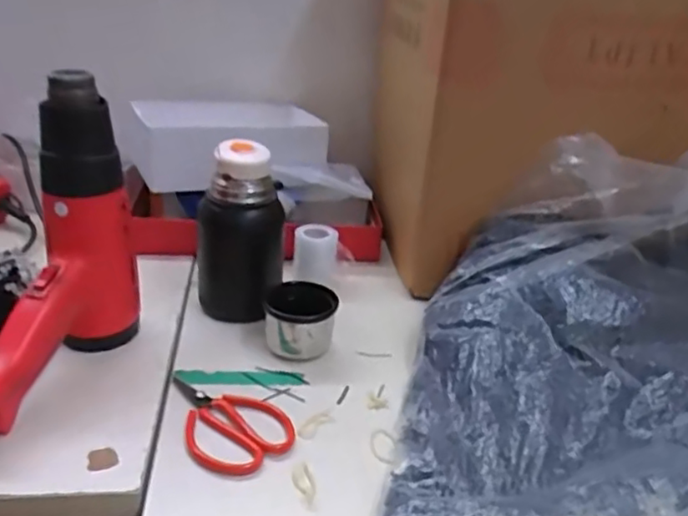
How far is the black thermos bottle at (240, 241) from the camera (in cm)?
63.8
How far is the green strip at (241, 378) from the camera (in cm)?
57.5
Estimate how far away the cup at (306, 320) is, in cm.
60.5
